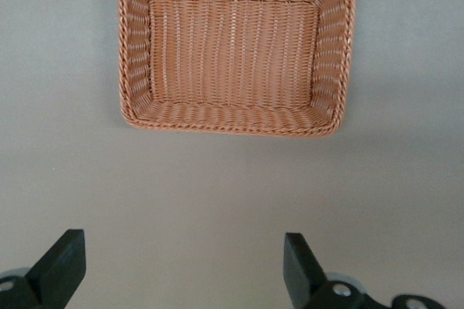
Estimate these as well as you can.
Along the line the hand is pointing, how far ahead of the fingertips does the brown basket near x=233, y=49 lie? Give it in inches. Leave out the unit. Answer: 16
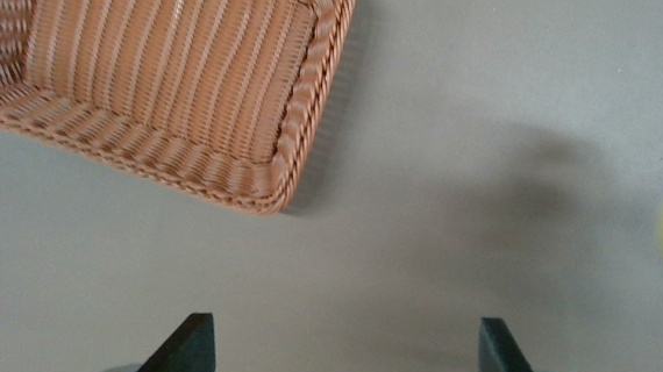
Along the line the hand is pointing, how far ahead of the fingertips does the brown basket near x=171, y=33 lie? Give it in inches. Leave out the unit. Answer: 12
